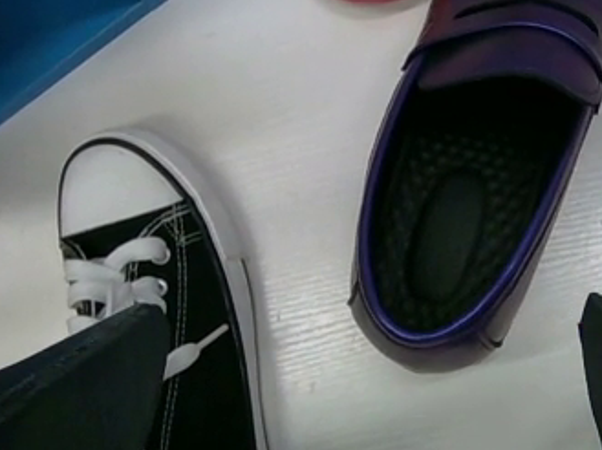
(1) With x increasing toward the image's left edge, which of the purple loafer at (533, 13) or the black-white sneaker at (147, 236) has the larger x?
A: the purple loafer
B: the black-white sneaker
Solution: B
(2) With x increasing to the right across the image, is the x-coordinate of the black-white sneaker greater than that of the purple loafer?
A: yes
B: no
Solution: B
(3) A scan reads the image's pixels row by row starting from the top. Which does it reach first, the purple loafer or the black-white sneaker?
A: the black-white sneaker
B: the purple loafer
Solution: B
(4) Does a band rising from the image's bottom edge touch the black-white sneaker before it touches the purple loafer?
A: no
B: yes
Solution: B
